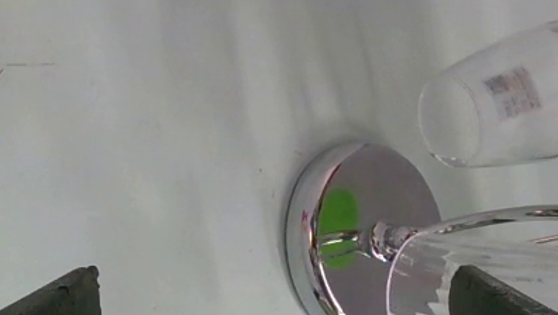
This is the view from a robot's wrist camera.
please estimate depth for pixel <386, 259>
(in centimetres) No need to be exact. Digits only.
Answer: 42
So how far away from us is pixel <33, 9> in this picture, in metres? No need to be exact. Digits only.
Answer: 0.32
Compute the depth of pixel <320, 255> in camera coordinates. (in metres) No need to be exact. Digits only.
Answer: 0.39
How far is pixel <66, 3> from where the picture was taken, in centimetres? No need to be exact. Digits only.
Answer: 33
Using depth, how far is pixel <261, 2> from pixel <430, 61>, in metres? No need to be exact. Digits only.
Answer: 0.18
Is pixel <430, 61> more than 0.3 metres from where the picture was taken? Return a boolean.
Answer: true
